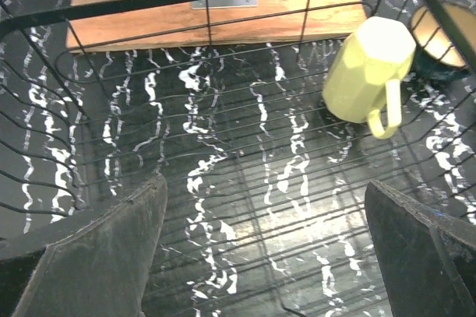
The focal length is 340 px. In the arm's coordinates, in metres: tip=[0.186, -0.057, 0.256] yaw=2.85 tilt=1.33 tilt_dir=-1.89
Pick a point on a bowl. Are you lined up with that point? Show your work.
Bowl: pixel (453, 70)
Spot straight below the gripper: (245, 260)
Error right in the image ≈ 0.270 m
Error up in the image ≈ 0.239 m
Image right, in the arm's axes = (cos(yaw), sin(yaw)) = (cos(2.85), sin(2.85)) = (-0.958, 0.287)
Image up, in the arm's axes = (-sin(yaw), cos(yaw)) = (-0.287, -0.958)
Move = error right × image right + error up × image up = 0.270 × (-0.958, 0.287) + 0.239 × (-0.287, -0.958) = (-0.327, -0.151) m
Target = tip + move = (0.186, -0.057) + (-0.327, -0.151) = (-0.141, -0.208) m
Distance to move = √((-0.327)² + (-0.151)²) = 0.360 m
Lined up (within 0.02 m)? 0.360 ≥ 0.02, so no
